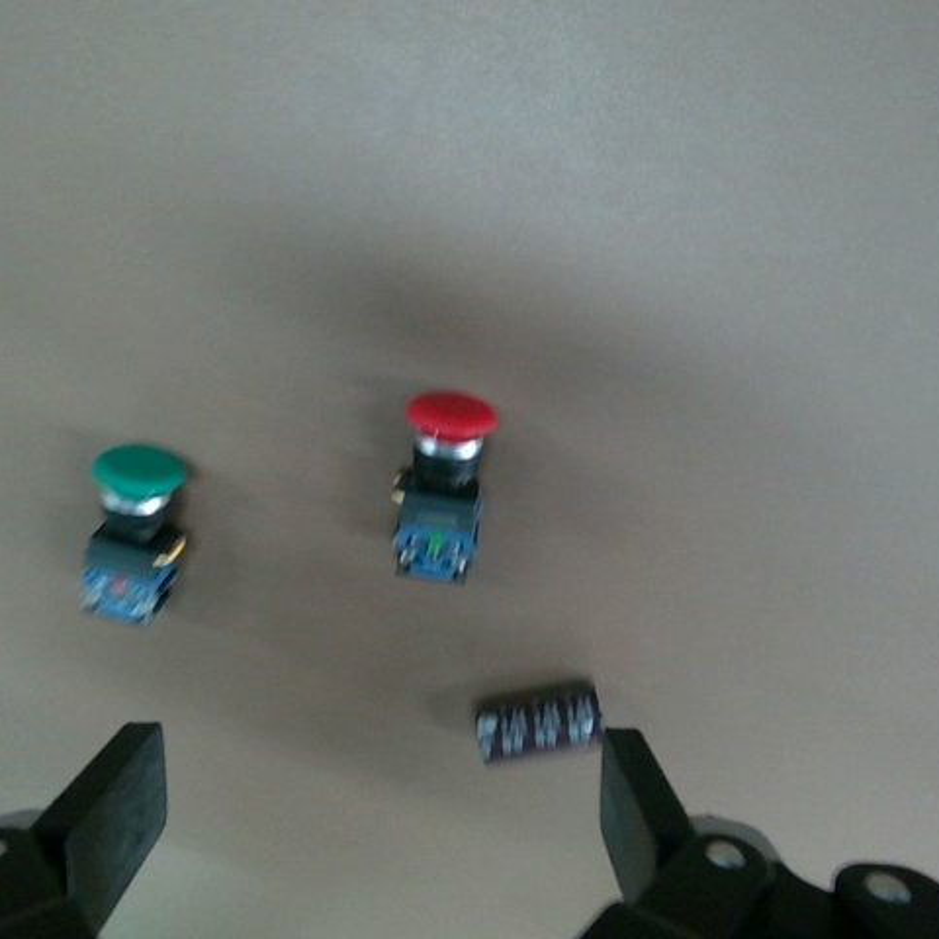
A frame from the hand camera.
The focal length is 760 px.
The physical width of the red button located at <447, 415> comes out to 3.8cm.
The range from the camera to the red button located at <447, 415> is 31.5cm.
